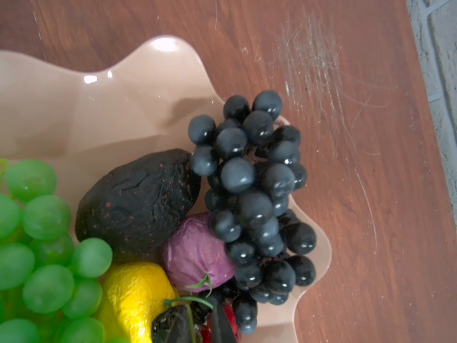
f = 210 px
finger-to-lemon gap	2.0 in
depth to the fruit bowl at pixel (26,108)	4.2 in
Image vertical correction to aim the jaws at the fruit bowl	up
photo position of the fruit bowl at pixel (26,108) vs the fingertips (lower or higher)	higher
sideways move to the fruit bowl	left by 3.5 in
